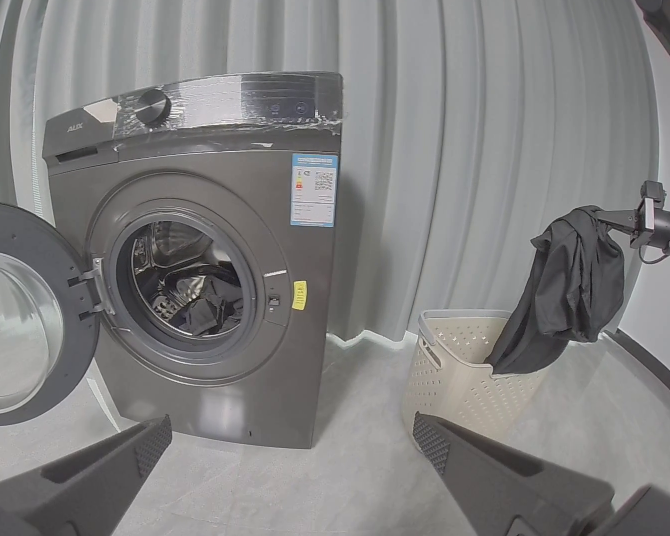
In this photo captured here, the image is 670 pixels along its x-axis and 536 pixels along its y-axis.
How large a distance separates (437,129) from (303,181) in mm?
735

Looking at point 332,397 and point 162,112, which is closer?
point 162,112

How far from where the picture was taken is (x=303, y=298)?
448 mm

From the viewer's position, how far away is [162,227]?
2.221 feet

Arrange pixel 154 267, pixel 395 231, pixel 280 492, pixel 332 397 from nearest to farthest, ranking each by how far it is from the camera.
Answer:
pixel 280 492 → pixel 154 267 → pixel 332 397 → pixel 395 231

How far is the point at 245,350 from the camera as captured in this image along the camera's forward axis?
483 mm

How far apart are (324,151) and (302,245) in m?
0.151

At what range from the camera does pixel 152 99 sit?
0.303 metres

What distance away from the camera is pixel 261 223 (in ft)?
1.330

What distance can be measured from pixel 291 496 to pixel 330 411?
1.009ft

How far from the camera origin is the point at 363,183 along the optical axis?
3.010ft

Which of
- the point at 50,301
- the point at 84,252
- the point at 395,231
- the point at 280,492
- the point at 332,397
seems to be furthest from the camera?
the point at 395,231

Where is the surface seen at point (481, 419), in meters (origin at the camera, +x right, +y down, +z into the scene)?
(0.406, 0.388, 0.589)

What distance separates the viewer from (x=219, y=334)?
0.548 metres

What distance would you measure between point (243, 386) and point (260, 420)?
11.9 cm

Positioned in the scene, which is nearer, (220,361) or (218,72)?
(220,361)

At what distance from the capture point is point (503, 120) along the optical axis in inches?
36.13

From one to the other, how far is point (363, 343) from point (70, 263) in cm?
109.9

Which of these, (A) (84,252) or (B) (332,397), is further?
(B) (332,397)

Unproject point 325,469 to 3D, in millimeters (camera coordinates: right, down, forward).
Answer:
(-7, 525, 564)

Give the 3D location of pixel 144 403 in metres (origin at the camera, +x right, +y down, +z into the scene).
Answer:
(-0.503, 0.365, 0.519)

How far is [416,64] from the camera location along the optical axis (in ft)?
2.704

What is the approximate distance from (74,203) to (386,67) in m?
1.018
